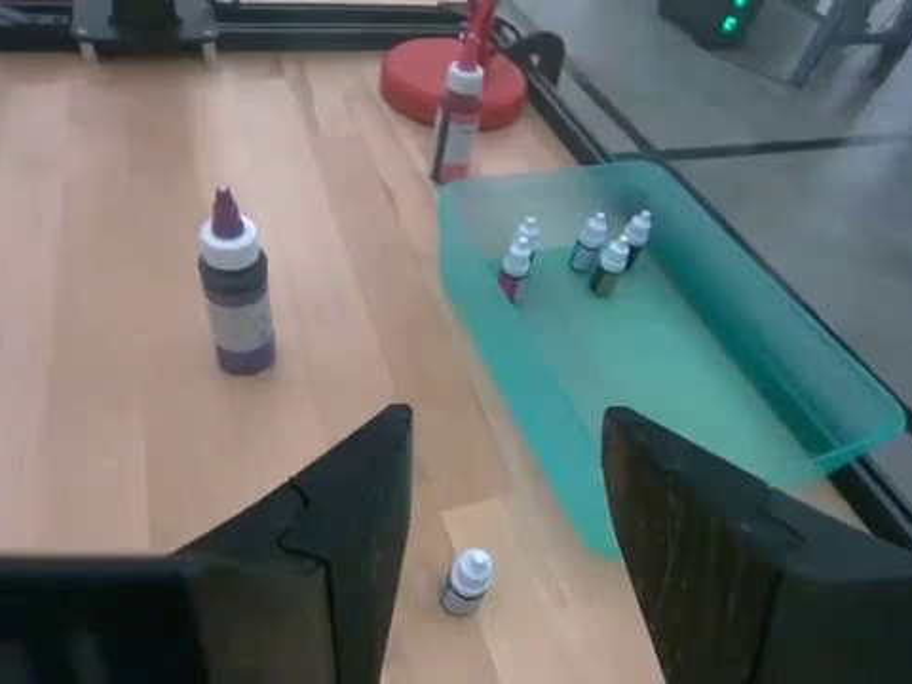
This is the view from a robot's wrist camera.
(1) From where this photo was taken, how far away is the purple bottle at <230, 253> (cm)? Number only.
Solution: 30.4
(2) the small whitish bottle at <472, 576> relative to the jaws, all three axes please
In cm, please.
Solution: left by 0.1; down by 13.7; forward by 12.2
(3) How far sideways must you move the gripper to be aligned with the teal tray at <700, 350> (cm)?
Solution: right by 16.6
(4) how far to the small white-capped bottle at <610, 266> from the fingertips
In cm, please. Number only.
Solution: 35.3
(5) Left or right: where is the purple bottle at <230, 253> relative to the jaws?
Solution: left
